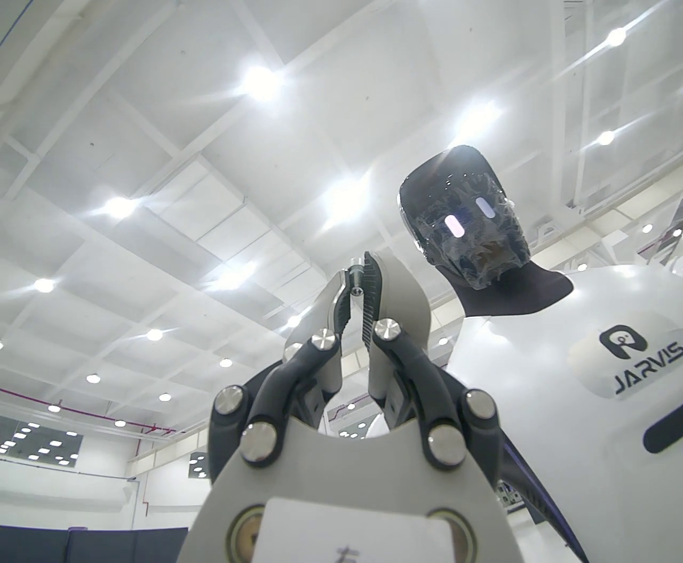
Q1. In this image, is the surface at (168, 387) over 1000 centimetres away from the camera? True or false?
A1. False.

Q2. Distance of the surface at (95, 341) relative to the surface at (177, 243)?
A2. Approx. 289.8 centimetres.

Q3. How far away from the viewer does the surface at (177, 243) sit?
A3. Approx. 420.6 centimetres.

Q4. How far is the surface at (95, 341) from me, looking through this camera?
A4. Approx. 467.9 centimetres.

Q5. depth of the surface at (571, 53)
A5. Approx. 270.5 centimetres.

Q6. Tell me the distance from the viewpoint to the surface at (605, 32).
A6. Approx. 254.5 centimetres.

